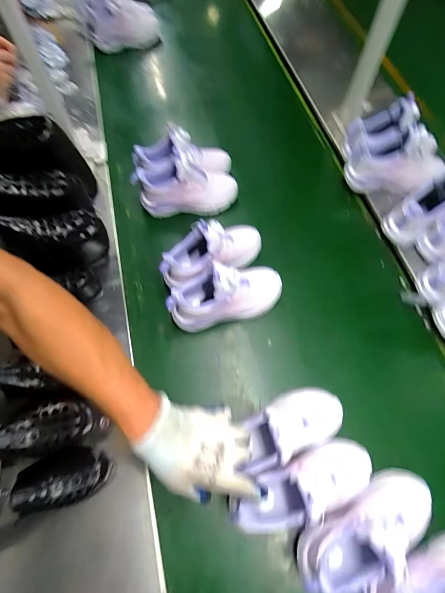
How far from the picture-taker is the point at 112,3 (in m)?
1.011

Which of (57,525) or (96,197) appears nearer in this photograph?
(57,525)

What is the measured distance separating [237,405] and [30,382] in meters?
0.331

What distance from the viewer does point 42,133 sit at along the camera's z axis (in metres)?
0.550

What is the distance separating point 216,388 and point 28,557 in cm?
36.4

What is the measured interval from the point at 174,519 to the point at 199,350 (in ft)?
0.880

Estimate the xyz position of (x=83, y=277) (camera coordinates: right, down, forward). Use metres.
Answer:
(-0.247, -0.034, 0.565)

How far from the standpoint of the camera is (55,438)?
1.456 ft

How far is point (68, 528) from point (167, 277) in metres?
0.428

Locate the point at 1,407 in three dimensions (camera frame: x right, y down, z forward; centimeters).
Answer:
(-38.3, 19.3, 55.1)

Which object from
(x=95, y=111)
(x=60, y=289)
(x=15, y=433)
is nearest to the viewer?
(x=60, y=289)

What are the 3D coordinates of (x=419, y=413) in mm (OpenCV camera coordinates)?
(362, 216, 584)

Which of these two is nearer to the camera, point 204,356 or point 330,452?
point 330,452

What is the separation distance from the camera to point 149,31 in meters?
1.120

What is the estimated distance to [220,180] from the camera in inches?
28.27

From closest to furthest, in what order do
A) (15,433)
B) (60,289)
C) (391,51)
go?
(60,289)
(15,433)
(391,51)

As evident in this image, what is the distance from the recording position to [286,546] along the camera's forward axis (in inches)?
18.73

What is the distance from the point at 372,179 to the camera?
67.6 cm

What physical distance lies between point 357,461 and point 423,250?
1.392 feet

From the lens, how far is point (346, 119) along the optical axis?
0.852 meters

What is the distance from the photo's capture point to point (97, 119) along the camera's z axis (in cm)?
91.9

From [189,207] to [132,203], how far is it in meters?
0.155

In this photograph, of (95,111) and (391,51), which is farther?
(391,51)
